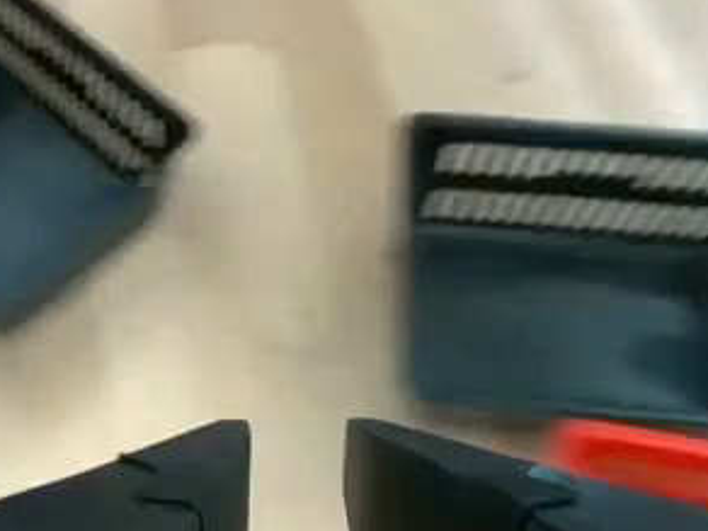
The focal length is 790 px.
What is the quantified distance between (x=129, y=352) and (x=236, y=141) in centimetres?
13.2

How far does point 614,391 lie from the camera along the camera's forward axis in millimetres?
339

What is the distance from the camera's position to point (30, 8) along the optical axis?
1.125ft

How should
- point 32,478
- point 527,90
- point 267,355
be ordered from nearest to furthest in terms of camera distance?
1. point 32,478
2. point 267,355
3. point 527,90

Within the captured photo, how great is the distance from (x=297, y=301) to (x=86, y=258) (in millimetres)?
94

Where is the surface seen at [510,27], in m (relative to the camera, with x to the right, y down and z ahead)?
(0.084, -0.132, 0.468)

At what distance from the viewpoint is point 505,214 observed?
1.200 feet

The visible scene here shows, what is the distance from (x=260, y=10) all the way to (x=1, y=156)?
0.174 meters

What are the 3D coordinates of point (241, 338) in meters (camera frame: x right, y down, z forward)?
(-0.049, 0.031, 0.329)

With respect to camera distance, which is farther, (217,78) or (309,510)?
(217,78)

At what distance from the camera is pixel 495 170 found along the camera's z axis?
346mm

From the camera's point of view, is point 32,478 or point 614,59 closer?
point 32,478

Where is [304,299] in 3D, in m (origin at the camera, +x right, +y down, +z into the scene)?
(-0.023, 0.015, 0.345)

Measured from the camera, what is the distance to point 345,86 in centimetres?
43.0

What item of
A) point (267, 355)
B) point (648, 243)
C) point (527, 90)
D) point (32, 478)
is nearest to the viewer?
point (32, 478)

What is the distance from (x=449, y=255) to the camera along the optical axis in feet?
1.209

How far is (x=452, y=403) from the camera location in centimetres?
31.5

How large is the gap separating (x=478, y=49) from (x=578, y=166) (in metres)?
0.139

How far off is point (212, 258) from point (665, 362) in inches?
7.82

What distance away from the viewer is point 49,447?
0.286m

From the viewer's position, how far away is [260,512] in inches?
11.20

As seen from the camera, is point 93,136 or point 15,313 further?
point 93,136

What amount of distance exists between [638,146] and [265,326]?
166 millimetres
